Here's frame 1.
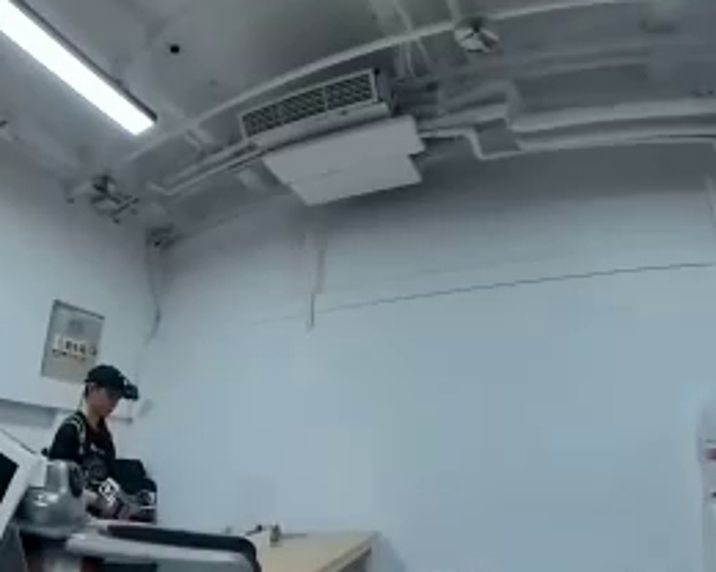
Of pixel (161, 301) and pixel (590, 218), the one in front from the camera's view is pixel (590, 218).
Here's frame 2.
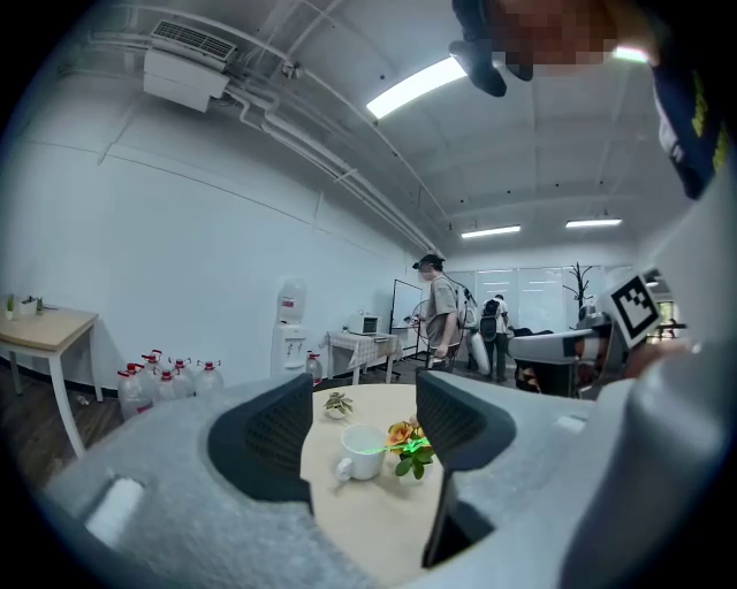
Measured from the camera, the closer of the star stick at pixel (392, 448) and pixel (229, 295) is the star stick at pixel (392, 448).
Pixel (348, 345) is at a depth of 2.05 meters.
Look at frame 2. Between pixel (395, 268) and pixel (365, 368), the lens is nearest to pixel (365, 368).
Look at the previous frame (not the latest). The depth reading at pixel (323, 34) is 2.54 meters.
